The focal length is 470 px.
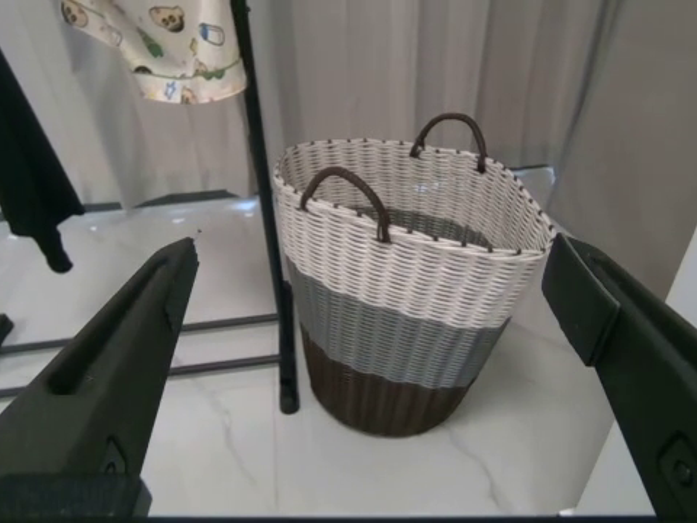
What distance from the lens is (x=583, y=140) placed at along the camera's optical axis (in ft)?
4.76

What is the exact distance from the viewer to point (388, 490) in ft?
2.62

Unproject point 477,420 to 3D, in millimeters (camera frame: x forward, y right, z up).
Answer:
(909, 247, -306)

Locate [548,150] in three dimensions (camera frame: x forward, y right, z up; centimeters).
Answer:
(186.4, 78.6, 43.8)

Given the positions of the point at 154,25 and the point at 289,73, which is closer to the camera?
the point at 154,25

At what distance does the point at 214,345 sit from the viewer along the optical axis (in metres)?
1.10

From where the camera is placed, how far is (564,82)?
1.71 meters

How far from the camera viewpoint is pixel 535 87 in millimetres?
1708

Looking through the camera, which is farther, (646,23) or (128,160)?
(128,160)

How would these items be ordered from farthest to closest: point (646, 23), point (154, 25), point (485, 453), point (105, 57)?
point (105, 57), point (646, 23), point (485, 453), point (154, 25)

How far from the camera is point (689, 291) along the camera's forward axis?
0.41 meters

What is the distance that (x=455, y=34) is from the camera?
59.73 inches

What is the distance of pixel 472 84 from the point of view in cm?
158.6

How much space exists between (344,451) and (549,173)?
1459 millimetres

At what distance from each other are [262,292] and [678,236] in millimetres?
1038

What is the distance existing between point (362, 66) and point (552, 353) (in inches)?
42.24

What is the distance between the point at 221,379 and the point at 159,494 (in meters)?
0.26

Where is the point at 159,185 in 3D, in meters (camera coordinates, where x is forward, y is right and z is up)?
(1.684, -0.688, 0.277)

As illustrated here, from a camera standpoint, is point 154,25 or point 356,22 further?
point 356,22

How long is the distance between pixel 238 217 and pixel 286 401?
825 mm

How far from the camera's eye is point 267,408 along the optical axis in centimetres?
94.9

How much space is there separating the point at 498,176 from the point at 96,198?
1.46m

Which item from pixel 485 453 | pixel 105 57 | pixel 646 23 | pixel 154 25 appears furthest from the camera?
pixel 105 57
